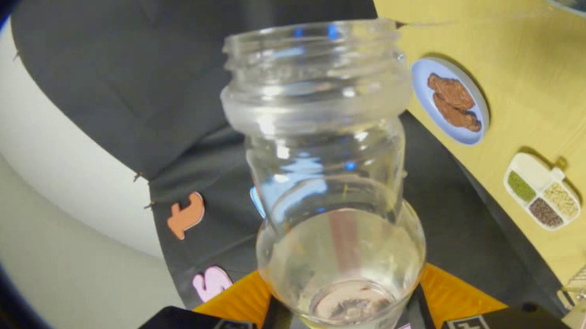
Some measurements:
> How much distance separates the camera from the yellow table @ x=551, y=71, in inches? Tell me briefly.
The distance from the camera to the yellow table @ x=551, y=71 is 5.8in.
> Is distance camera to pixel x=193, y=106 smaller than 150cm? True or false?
true
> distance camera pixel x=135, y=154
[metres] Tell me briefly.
From the viewpoint of this photo, pixel x=135, y=154 is 1.326m away.
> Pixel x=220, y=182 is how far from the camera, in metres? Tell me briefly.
Measured from the camera, pixel x=220, y=182 is 1.142m away.
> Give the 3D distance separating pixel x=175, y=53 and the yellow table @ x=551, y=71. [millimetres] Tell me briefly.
A string stretched from pixel x=175, y=53 to the yellow table @ x=551, y=71 would measure 1156mm.
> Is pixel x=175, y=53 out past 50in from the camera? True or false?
false
